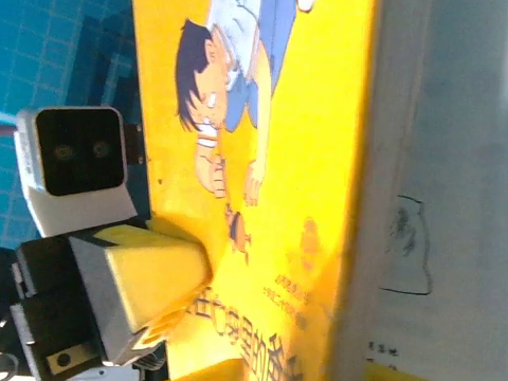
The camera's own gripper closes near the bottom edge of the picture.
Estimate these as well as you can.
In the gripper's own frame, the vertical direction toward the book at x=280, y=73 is up.
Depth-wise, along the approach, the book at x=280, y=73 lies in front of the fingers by 2.5 cm.
